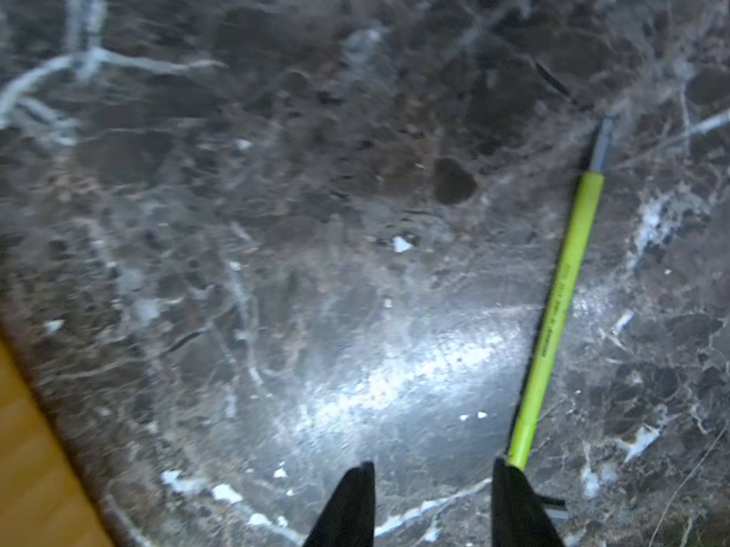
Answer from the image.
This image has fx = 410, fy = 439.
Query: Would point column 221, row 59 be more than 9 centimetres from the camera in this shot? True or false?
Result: True
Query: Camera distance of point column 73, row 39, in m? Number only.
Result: 0.164
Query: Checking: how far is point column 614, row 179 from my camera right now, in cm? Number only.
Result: 14.2
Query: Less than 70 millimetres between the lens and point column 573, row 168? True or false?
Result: False
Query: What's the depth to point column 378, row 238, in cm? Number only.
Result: 16.5
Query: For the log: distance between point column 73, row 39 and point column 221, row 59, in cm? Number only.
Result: 5.5
